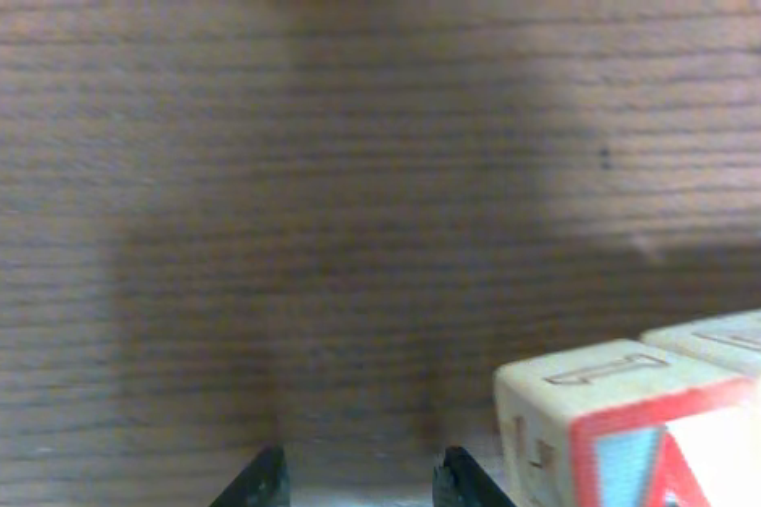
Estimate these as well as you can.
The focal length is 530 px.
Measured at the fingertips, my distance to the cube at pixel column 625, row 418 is 48 mm.
